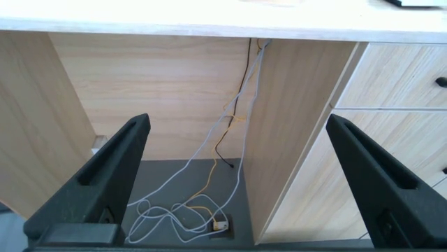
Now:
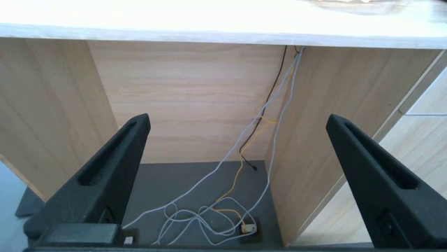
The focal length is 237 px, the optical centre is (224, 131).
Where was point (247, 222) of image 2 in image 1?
[219, 220]
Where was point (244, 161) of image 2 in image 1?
[220, 159]
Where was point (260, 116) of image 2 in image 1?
[232, 114]
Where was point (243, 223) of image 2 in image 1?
[214, 220]
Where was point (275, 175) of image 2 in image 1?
[248, 172]
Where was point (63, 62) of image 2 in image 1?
[18, 57]
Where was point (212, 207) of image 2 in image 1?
[185, 204]
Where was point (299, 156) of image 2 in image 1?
[265, 153]
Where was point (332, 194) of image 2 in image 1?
[286, 189]
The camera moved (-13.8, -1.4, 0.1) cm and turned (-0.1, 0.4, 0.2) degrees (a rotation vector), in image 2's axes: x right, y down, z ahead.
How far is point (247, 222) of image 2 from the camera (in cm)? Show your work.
In image 1: (219, 220)
Lens distortion: small
Corrected for the turn = (219, 220) rotated by (0.1, -0.4, -0.2) degrees = (218, 220)
Disparity in x = 218 − 247 = -29 px
Pixels from centre = 218 − 224 = -6 px
Depth = (focal length × move right − pixels from centre × move ahead) / disparity = (237 × (-13.8) − (-6) × 0.1) / (-29) = (-3270.6 − (-0.6)) / (-29) = -3270 / (-29) = 112.8 cm
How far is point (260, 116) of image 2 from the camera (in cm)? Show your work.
In image 1: (232, 114)
Lens distortion: small
Corrected for the turn = (232, 114) rotated by (0.1, -0.4, -0.2) degrees = (230, 114)
Disparity in x = 230 − 260 = -30 px
Pixels from centre = 230 − 224 = 6 px
Depth = (focal length × move right − pixels from centre × move ahead) / disparity = (237 × (-13.8) − 6 × 0.1) / (-30) = (-3270.6 − 0.6) / (-30) = -3271.2 / (-30) = 109.0 cm
